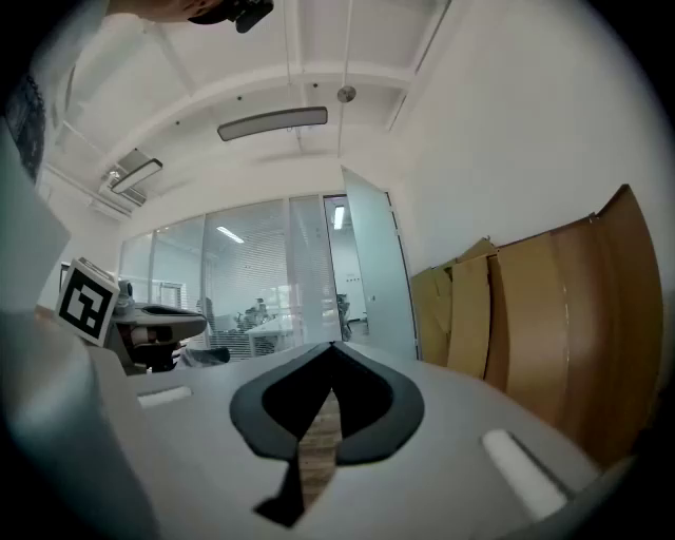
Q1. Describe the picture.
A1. A fisheye view over a pale surface shows a black gripper in front, brown cardboard against the wall on the right, and a glass-walled office behind.

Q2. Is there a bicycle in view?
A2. No, there is no bicycle to be seen.

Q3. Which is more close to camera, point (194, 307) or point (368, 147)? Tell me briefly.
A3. For point (194, 307) versus point (368, 147), closer to the camera is point (194, 307).

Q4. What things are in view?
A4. There are black gripper jaws, a pale surface with white objects on it, a black-and-white marker, cardboard, glass partitions, a door and ceiling lights.

